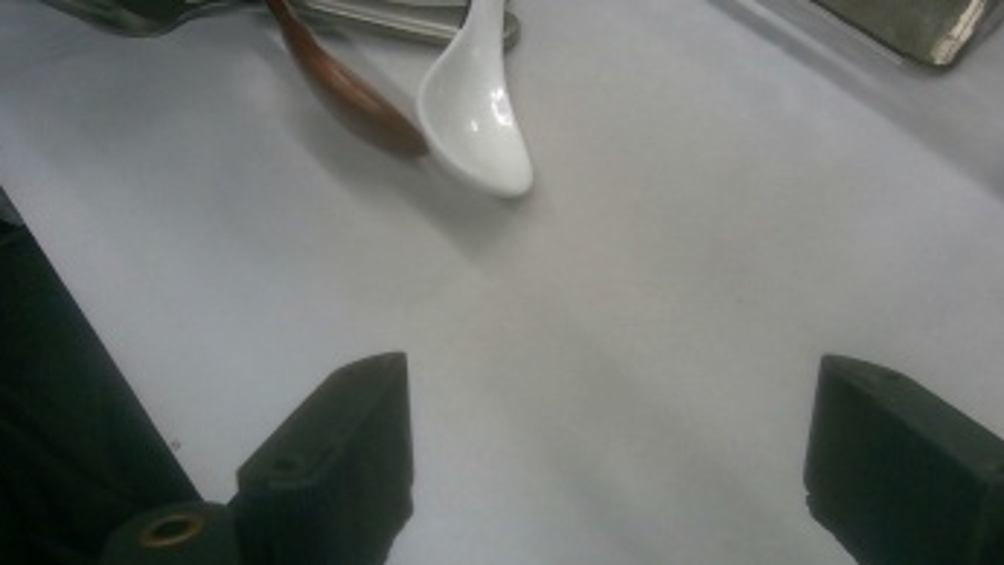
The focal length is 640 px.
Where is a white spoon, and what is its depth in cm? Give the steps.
Location: (469, 123)
Edges: (417, 111), (506, 97)
Apparent size = sqrt((506 - 417)**2 + (111 - 97)**2) = 90 px
Real size ~ 3.2 cm
Depth = focal length * real size / apparent size = 640 * 3.2 / 90 = 22.8 cm
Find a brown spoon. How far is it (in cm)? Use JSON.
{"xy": [373, 120], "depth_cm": 21.2}
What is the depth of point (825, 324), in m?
0.19
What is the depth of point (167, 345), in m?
0.20
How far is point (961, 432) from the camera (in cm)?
7.3
